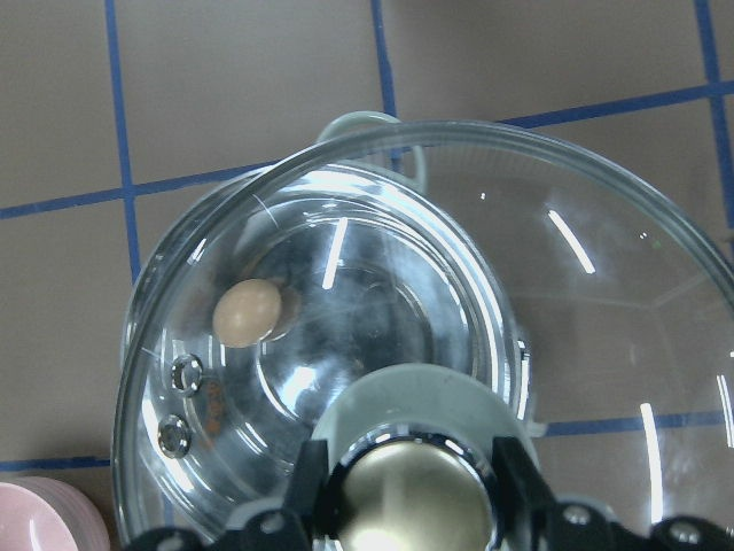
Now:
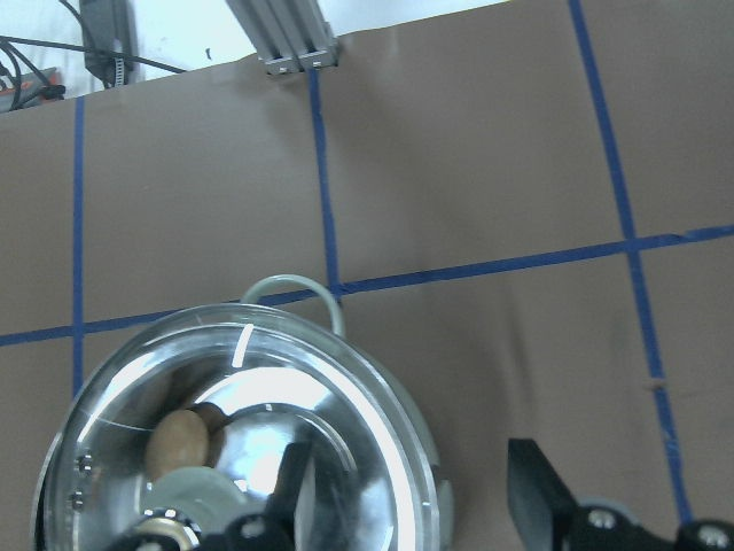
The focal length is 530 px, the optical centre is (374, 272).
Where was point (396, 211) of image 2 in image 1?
[460, 58]
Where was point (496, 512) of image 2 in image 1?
[558, 360]
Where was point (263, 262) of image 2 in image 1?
[317, 116]
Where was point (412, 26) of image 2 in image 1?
out of view
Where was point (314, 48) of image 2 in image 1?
out of view
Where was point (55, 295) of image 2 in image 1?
[101, 157]
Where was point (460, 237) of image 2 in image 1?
[529, 84]
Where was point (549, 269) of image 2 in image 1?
[625, 116]
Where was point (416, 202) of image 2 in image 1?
[482, 47]
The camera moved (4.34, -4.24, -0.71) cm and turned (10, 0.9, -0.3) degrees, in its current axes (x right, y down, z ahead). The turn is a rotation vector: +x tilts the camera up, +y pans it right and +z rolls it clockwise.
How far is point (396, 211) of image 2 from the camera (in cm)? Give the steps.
Match in image 1: (460, 58)
Lens distortion: small
With the camera's turn undone = (460, 58) rotated by (-10, -0.9, 0.3) degrees = (448, 160)
Disparity in x = 448 - 396 = 52 px
Pixels from centre = 448 - 374 = 74 px
Depth = (focal length * move right - pixels from centre * move ahead) / disparity = (530 * 4.34 - 74 * (-0.71)) / 52 = (2300.2 - (-52.54)) / 52 = 2352.74 / 52 = 45.2 cm
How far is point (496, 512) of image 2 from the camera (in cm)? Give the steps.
Match in image 1: (558, 360)
Lens distortion: small
With the camera's turn undone = (558, 360) rotated by (-10, -0.9, 0.3) degrees = (556, 459)
Disparity in x = 556 - 496 = 60 px
Pixels from centre = 556 - 374 = 182 px
Depth = (focal length * move right - pixels from centre * move ahead) / disparity = (530 * 4.34 - 182 * (-0.71)) / 60 = (2300.2 - (-129.22)) / 60 = 2429.42 / 60 = 40.5 cm
